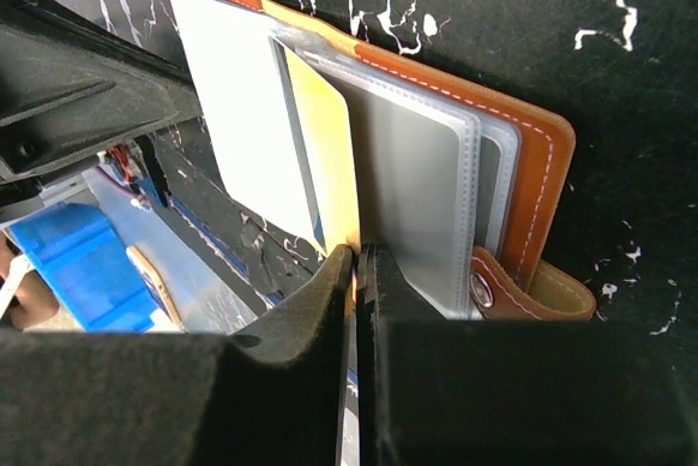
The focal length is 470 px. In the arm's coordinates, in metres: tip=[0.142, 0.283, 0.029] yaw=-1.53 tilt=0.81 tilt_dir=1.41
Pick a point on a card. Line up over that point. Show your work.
Card: at (258, 109)
Going straight down, the gripper lands at: (358, 251)
Error right in the picture ≈ -0.056 m
Error up in the picture ≈ 0.025 m
Picture right, in the arm's axes = (cos(yaw), sin(yaw)) = (cos(-1.53), sin(-1.53)) = (0.041, -0.999)
Picture up, in the arm's axes = (-sin(yaw), cos(yaw)) = (0.999, 0.041)
Move = error right · picture right + error up · picture up = -0.056 · (0.041, -0.999) + 0.025 · (0.999, 0.041) = (0.023, 0.057) m
New position = tip + move = (0.142, 0.283) + (0.023, 0.057) = (0.165, 0.340) m
Length of the move = √(0.023² + 0.057²) = 0.061 m
Lined up already (within 0.02 m)? 0.061 ≥ 0.02, so no
